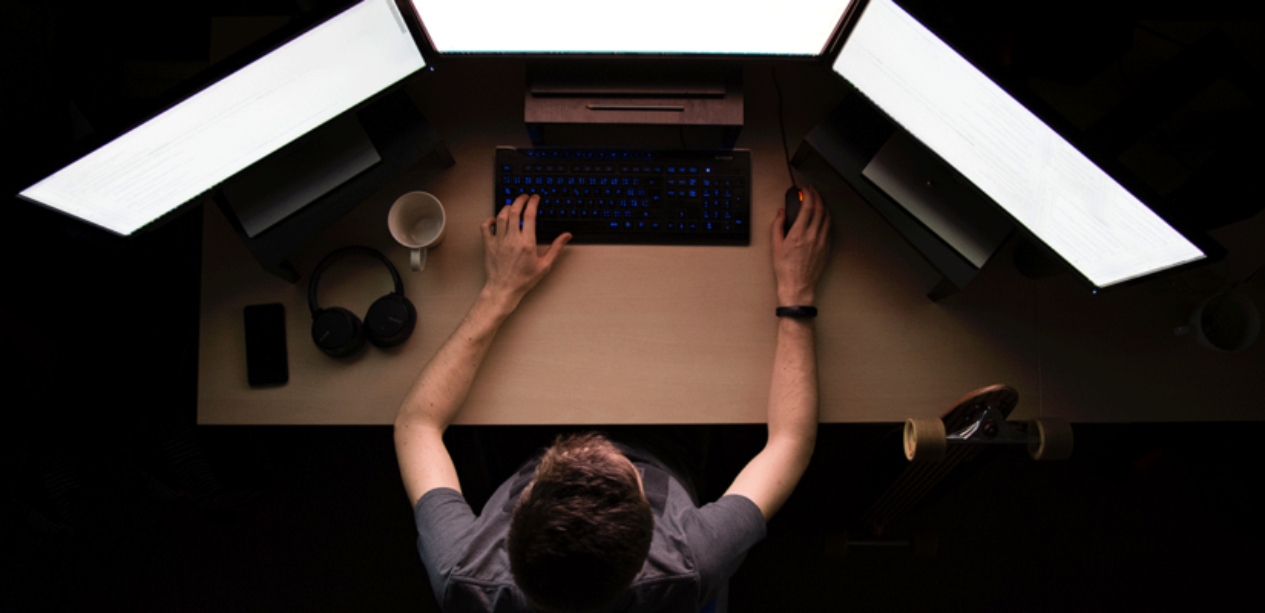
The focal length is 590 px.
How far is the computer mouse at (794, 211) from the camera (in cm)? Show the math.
Edge pixels: (790, 187), (788, 234)
Real span across the view ≈ 8.3 cm
Span in the image = √((790 − 788)² + (234 − 187)²) = 47 px
Depth = focal length × real span ÷ span in the image = 590 × 8.3 ÷ 47 = 104.2 cm
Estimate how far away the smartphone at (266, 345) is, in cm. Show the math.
Edge pixels: (262, 303), (268, 388)
Real span across the view ≈ 14.6 cm
Span in the image = √((268 − 262)² + (388 − 303)²) = 85 px
Depth = focal length × real span ÷ span in the image = 590 × 14.6 ÷ 85 = 101.3 cm
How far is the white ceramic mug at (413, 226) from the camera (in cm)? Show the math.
Edge pixels: (416, 190), (416, 271)
Real span across the view ≈ 14.1 cm
Span in the image = 271 − 190 = 81 px
Depth = focal length × real span ÷ span in the image = 590 × 14.1 ÷ 81 = 102.7 cm
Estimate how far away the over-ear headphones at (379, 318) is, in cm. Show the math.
Edge pixels: (349, 245), (349, 357)
Real span across the view ≈ 18.9 cm
Span in the image = 357 − 245 = 112 px
Depth = focal length × real span ÷ span in the image = 590 × 18.9 ÷ 112 = 99.6 cm
